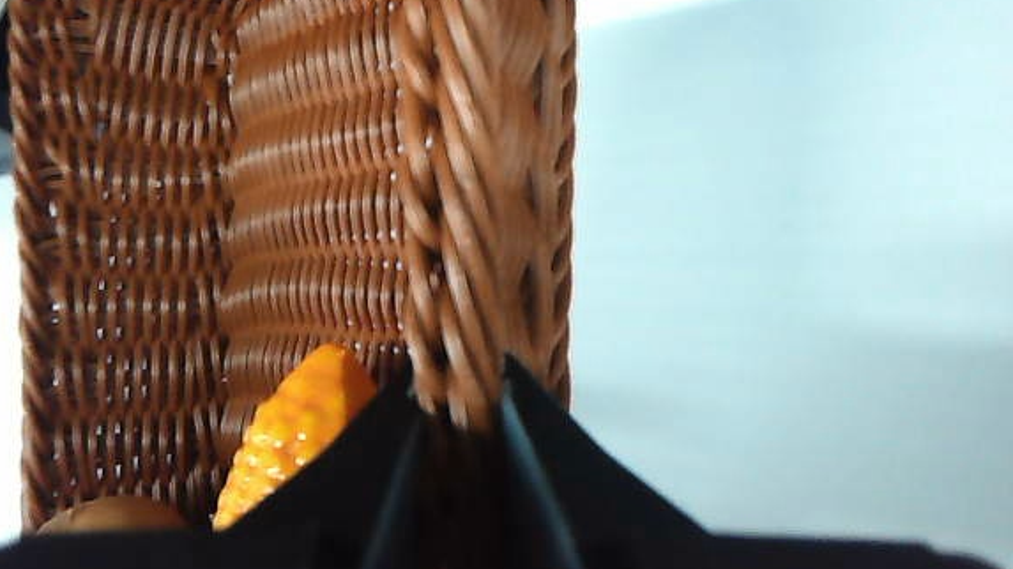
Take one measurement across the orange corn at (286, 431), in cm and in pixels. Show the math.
True span ≈ 4.8 cm
Endpoints: (220, 498), (356, 361)
Span in the image = √((356 - 220)² + (498 - 361)²) = 193 px
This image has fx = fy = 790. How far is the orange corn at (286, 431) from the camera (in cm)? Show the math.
Distance from the camera = focal length × true span / span in the image = 790 × 4.8 / 193 = 19.6 cm
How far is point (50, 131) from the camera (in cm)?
23.7
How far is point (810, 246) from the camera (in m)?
0.33
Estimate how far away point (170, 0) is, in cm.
25.0
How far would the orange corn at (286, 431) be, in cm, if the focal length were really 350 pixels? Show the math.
Distance from the camera = focal length × true span / span in the image = 350 × 4.8 / 193 = 8.7 cm
